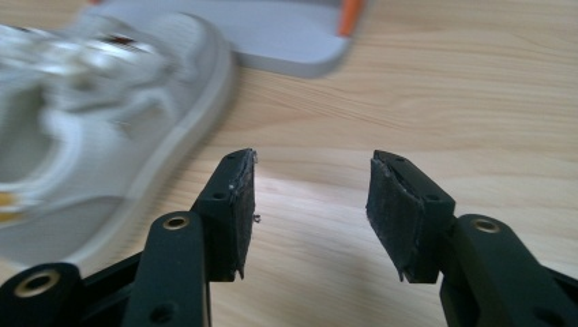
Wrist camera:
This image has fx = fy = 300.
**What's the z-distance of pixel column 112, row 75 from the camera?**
137 millimeters.

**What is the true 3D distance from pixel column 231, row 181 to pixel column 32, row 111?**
119 millimeters.

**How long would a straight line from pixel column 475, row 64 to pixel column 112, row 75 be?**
202 millimeters.

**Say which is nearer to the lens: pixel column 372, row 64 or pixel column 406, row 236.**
Pixel column 406, row 236.

